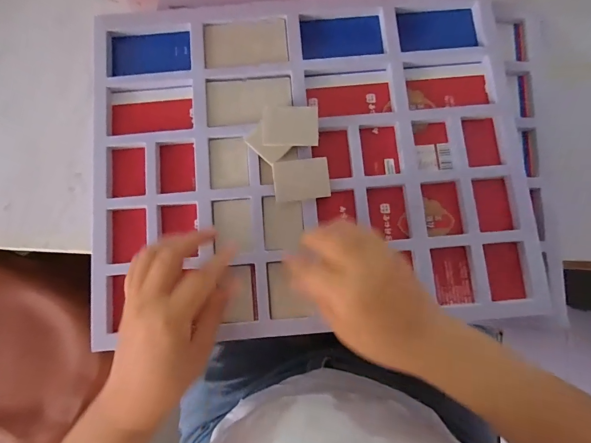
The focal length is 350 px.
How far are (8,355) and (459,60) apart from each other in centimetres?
77.2

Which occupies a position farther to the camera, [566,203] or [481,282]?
[566,203]

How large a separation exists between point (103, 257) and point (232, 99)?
0.662 feet

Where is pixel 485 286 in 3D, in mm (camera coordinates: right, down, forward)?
(177, 60, 335)

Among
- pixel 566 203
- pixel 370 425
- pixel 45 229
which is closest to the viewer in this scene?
pixel 370 425

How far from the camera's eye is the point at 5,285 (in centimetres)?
58.3

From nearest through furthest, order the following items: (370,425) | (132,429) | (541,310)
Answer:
(132,429)
(370,425)
(541,310)

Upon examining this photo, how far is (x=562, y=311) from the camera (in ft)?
1.110

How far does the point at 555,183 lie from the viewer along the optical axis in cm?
47.6

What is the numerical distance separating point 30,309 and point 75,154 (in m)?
0.323

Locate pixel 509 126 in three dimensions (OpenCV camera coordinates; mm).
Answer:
(214, -95, 356)

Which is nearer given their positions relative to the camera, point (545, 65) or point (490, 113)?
point (490, 113)

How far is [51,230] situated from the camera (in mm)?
399

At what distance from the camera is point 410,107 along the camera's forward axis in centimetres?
37.4

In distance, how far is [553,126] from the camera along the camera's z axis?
47.5 cm

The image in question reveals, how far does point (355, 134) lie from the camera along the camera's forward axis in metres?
0.357

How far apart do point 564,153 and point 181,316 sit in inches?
19.99

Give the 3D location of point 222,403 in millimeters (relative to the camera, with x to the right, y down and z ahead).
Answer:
(-90, 222, 433)

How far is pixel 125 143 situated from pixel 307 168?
188mm

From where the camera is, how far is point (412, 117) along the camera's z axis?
36.0 centimetres

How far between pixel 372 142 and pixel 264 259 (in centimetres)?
16.6

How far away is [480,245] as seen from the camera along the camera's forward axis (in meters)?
0.338

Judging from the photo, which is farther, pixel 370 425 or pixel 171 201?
pixel 171 201
